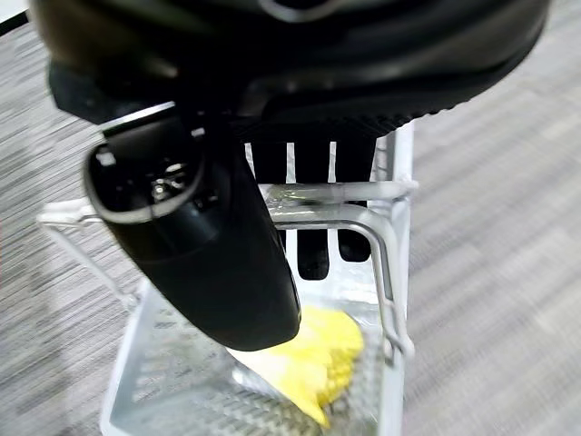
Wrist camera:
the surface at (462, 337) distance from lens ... 53.1 cm
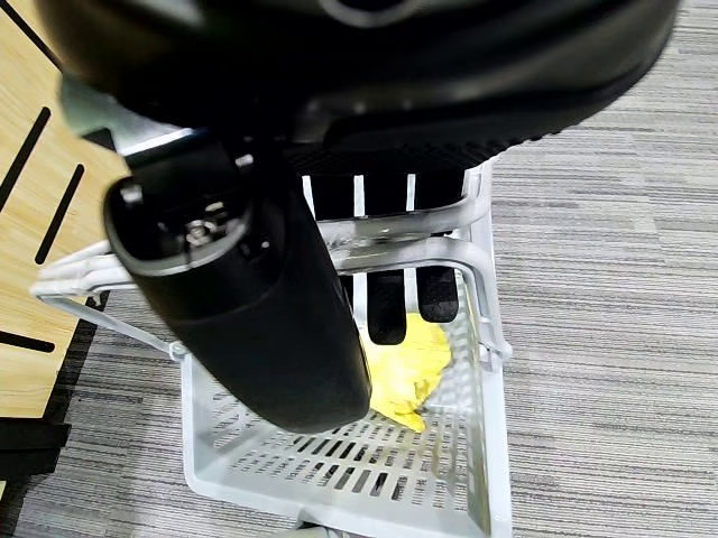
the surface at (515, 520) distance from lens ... 50.8 cm
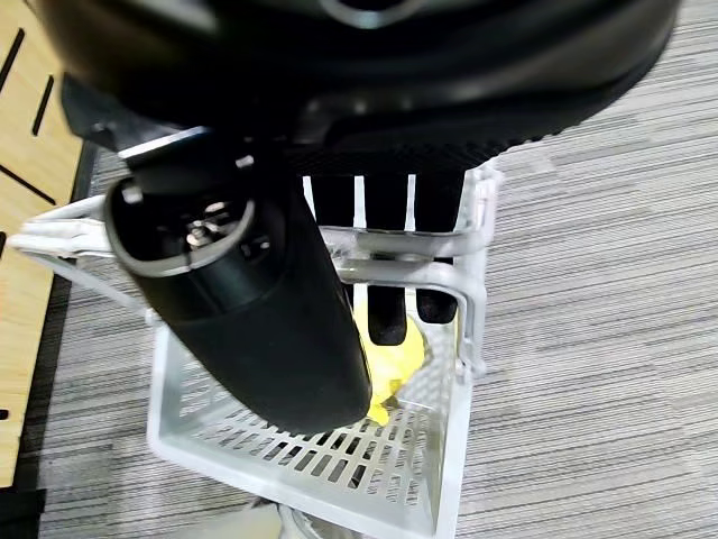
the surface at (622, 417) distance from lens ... 54.3 cm
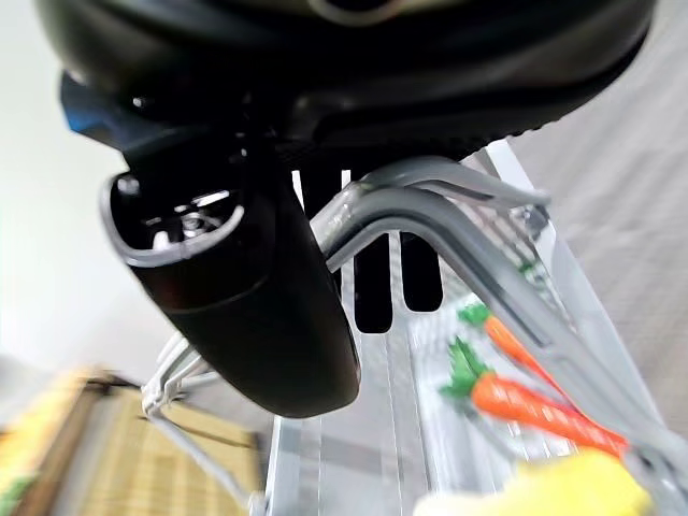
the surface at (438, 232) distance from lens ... 8.0 cm
